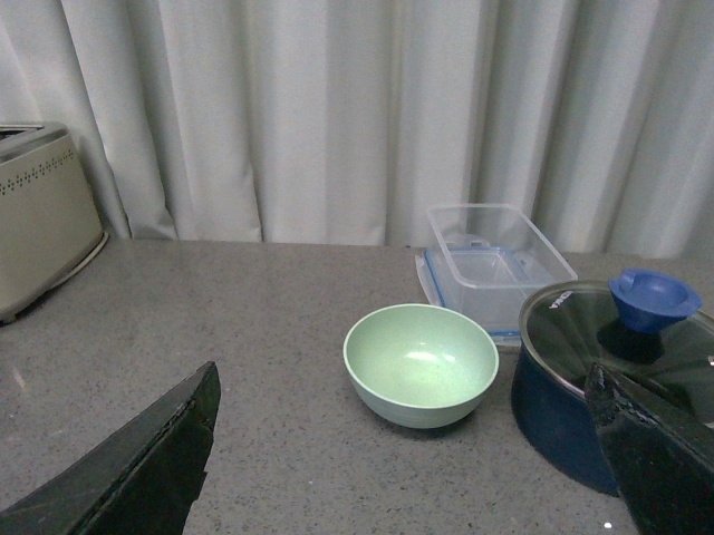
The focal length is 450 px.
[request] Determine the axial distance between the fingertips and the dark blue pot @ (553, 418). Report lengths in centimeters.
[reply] 16.4 cm.
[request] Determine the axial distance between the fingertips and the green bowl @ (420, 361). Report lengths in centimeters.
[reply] 26.9 cm.
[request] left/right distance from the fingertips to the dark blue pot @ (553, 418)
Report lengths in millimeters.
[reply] Right 143 mm.
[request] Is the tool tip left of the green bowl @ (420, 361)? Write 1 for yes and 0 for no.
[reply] 1
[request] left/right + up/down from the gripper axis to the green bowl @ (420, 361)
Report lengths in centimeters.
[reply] Right 5.4 cm and down 23.4 cm.
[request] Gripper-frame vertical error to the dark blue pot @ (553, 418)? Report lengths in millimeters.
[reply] Down 199 mm.
